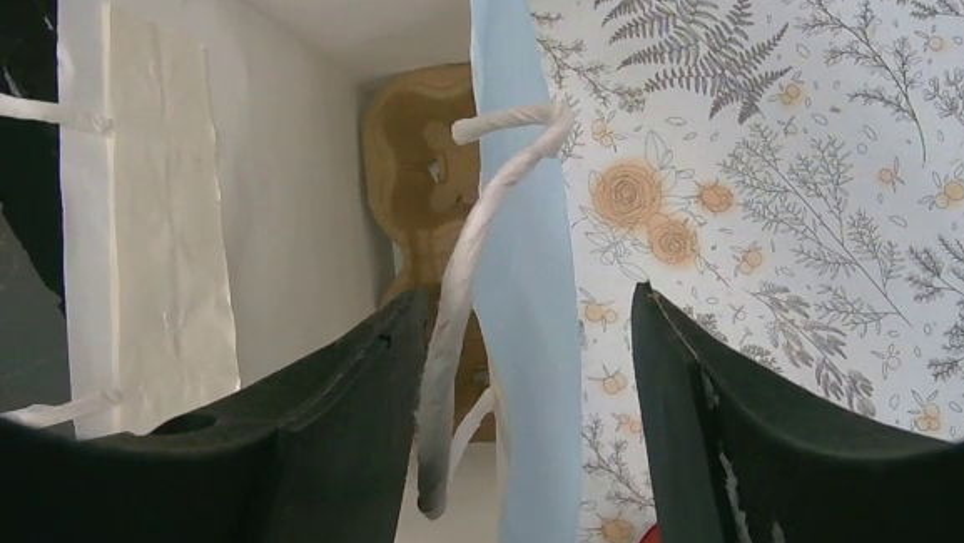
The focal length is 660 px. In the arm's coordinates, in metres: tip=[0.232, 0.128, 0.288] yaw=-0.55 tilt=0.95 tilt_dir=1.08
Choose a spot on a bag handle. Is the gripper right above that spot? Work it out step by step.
Bag handle: pixel (84, 408)
Spot straight below the gripper: (568, 281)
Gap right in the picture ≈ -0.117 m
Gap up in the picture ≈ -0.028 m
Picture right, in the arm's axes = (cos(yaw), sin(yaw)) = (cos(-0.55), sin(-0.55)) = (0.853, -0.523)
Picture up, in the arm's axes = (-sin(yaw), cos(yaw)) = (0.523, 0.853)
Move = gap right * picture right + gap up * picture up = -0.117 * (0.853, -0.523) + (-0.028) * (0.523, 0.853) = (-0.114, 0.037) m
Target = tip + move = (0.232, 0.128) + (-0.114, 0.037) = (0.118, 0.165) m
Distance to move = sqrt((-0.114)^2 + 0.037^2) = 0.120 m
Lined up (within 0.02 m)? 0.120 >= 0.02, so no
